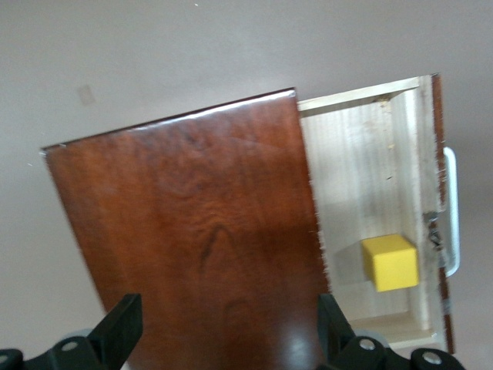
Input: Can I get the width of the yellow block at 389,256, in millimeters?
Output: 63
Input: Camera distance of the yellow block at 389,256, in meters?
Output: 0.351
